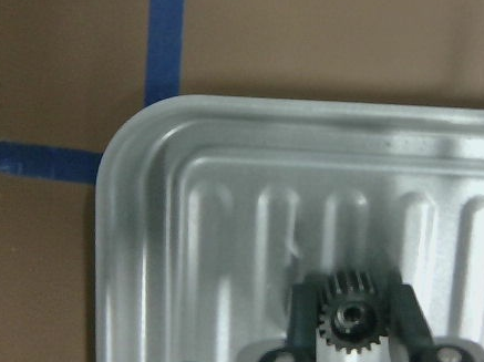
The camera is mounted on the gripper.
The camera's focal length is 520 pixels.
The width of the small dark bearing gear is 1.8 centimeters.
